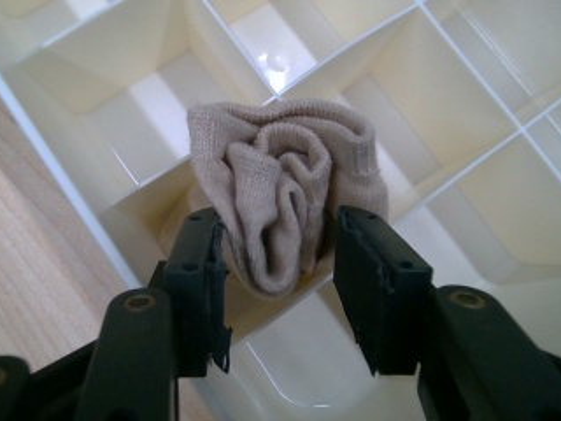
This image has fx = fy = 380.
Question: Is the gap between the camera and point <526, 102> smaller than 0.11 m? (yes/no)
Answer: no

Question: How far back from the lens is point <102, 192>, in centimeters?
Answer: Depth: 15 cm.

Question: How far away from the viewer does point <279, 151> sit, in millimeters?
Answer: Roughly 104 mm from the viewpoint.

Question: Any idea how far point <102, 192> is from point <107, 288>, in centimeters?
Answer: Just about 4 cm.

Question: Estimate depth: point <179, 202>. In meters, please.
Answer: It's roughly 0.15 m from the lens.

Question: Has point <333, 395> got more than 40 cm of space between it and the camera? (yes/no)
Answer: no

